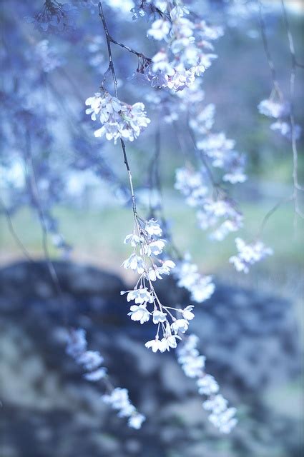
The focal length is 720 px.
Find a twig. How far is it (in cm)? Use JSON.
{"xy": [42, 223], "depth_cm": 112.6}
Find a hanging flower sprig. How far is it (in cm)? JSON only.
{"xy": [145, 288], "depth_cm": 80.0}
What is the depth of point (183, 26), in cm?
71.3
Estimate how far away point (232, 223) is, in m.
1.122
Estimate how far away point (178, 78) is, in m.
0.776
